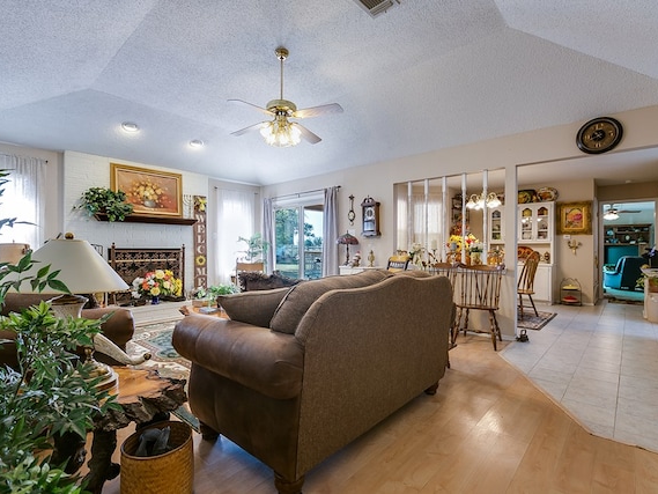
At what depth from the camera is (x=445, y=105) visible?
4.13m

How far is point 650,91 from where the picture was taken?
3.30 metres

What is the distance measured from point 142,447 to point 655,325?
6.49 meters

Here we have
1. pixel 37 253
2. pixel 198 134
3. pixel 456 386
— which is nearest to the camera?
pixel 37 253

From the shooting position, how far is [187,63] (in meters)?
3.63

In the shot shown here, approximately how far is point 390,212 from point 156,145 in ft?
12.8

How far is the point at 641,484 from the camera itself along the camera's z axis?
167 centimetres

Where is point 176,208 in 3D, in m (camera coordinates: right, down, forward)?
(-2.80, -0.70, 6.19)

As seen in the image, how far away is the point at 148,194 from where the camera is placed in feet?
19.2

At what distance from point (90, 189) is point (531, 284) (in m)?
7.01

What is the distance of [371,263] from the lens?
562 centimetres

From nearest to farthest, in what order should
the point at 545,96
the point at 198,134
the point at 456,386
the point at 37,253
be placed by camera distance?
the point at 37,253
the point at 456,386
the point at 545,96
the point at 198,134

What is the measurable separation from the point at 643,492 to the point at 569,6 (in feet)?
9.91

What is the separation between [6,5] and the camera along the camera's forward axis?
242 centimetres

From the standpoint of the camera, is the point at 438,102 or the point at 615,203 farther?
the point at 615,203

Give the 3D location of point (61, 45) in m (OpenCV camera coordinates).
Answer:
(-2.38, -1.79, 3.01)

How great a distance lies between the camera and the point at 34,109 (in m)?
4.24

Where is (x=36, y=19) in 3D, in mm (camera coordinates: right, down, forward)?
(-2258, -1758, 2609)

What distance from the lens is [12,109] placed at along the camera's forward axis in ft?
13.7

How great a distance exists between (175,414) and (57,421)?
1.92 m

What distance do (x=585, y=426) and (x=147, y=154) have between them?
6386 millimetres

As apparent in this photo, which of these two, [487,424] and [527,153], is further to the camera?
[527,153]

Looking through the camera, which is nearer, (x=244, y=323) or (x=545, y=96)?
(x=244, y=323)
